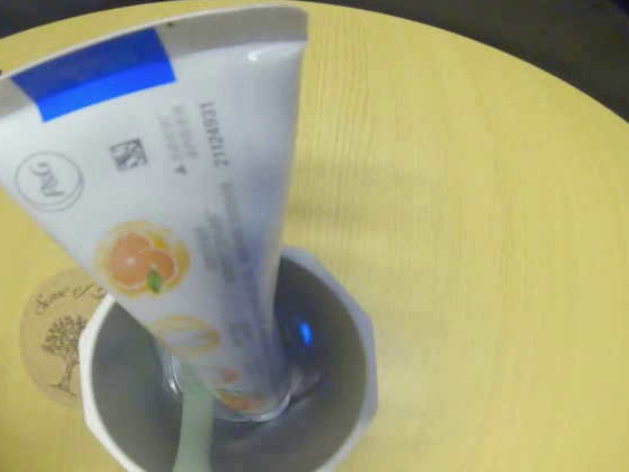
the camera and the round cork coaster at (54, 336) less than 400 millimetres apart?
yep
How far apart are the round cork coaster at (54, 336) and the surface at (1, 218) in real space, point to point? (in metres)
0.117 metres
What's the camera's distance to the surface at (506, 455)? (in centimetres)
16.6 centimetres
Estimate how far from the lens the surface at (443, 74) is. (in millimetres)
280 millimetres
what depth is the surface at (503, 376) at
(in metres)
0.185 metres
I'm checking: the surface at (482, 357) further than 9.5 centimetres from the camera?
yep
